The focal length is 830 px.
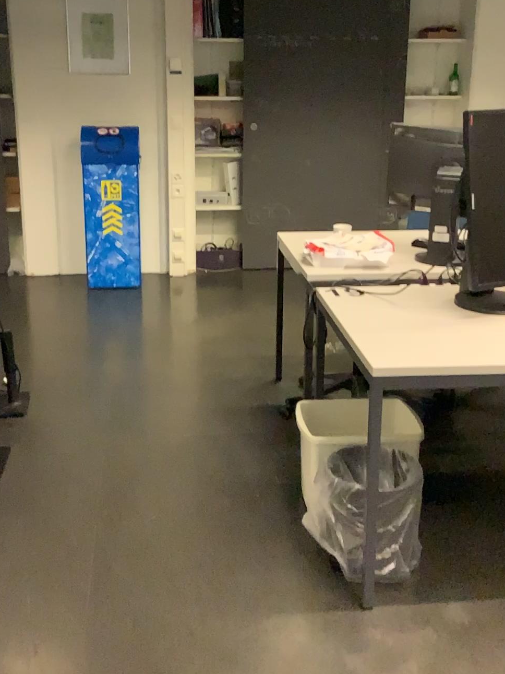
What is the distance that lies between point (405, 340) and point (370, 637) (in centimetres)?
82

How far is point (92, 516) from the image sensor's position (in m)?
2.91

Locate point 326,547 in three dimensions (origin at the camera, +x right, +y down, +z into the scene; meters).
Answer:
(0.23, 0.64, 2.63)

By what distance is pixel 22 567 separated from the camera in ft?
8.59

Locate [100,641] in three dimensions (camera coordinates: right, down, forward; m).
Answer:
(-0.41, 0.81, 2.31)

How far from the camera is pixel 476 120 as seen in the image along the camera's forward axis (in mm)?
2541

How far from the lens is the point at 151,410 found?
3773 mm

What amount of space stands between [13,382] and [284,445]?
1165mm

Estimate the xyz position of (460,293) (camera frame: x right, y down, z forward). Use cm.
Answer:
(70, -15, 280)

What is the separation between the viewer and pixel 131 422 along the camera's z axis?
144 inches

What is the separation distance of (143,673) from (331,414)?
43.4 inches

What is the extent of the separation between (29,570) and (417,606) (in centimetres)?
116

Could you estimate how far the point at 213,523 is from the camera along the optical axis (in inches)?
113

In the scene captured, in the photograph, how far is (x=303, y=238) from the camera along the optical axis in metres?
3.68

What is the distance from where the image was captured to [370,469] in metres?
2.64

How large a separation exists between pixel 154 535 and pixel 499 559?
3.62 feet

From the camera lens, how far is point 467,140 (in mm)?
2556
